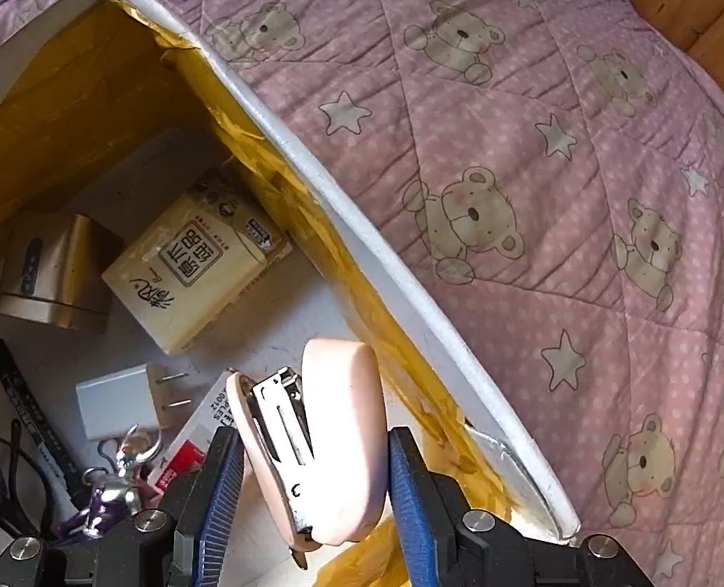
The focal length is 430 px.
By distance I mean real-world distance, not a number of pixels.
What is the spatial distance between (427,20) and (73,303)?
0.26m

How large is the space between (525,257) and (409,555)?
164mm

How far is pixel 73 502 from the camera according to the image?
0.16m

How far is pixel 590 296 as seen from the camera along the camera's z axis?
207 mm

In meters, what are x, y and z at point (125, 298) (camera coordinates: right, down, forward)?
(-0.103, 0.001, 0.169)

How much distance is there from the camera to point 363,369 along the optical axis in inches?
4.27

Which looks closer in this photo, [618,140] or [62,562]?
[62,562]

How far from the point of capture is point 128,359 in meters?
0.18

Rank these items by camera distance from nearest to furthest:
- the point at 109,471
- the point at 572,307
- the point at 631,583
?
the point at 631,583 < the point at 109,471 < the point at 572,307

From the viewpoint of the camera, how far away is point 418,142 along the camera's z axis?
214 millimetres

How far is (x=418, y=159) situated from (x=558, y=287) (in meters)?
0.10

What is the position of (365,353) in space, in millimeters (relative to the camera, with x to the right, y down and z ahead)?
(1, 15, 110)

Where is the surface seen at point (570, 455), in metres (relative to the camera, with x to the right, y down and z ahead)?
(0.109, 0.079, 0.191)

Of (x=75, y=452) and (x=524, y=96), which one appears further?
(x=524, y=96)

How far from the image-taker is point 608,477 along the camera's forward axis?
0.19 m

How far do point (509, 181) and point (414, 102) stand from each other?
0.215ft

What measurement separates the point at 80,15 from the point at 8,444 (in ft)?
0.70

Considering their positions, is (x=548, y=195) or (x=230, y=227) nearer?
(x=230, y=227)

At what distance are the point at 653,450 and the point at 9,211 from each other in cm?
36.3

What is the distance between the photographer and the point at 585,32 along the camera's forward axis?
248 mm

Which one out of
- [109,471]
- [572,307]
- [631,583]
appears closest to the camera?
[631,583]

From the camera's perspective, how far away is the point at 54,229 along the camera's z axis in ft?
0.50

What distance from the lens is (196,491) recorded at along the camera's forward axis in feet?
0.27
